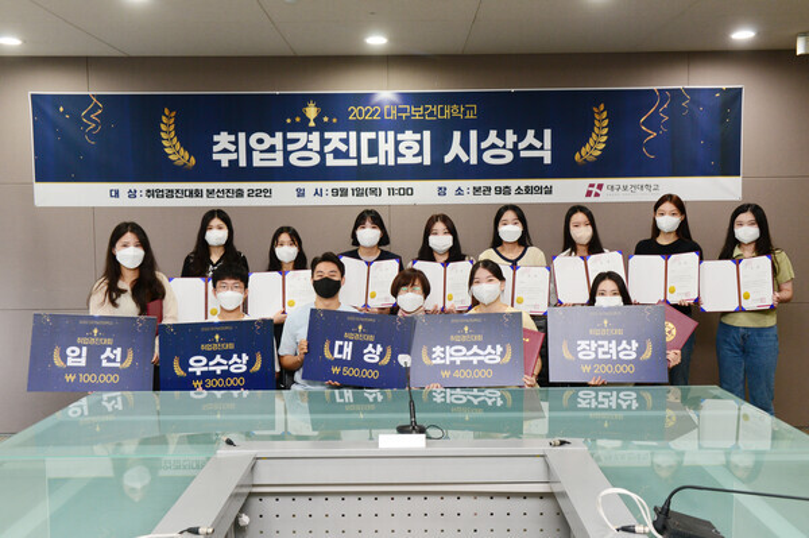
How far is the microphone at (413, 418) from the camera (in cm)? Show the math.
Edges: (409, 355), (404, 434)
True size across the line of sight ≈ 30.8 cm
Size in pixels = √((409 - 404)² + (434 - 355)²) = 79 px
Focal length ≈ 810 px
Depth = focal length × true size / size in pixels = 810 × 30.8 / 79 = 315.8 cm
